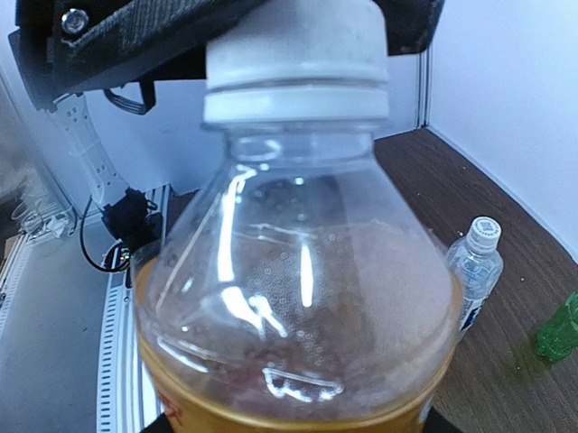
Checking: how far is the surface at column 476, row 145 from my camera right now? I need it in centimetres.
62.6 cm
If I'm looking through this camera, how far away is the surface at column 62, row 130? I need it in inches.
13.6 in
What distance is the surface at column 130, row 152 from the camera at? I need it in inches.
25.7 in
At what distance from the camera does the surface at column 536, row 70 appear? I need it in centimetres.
38.9 cm
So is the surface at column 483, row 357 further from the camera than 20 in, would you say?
no
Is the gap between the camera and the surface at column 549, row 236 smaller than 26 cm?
no
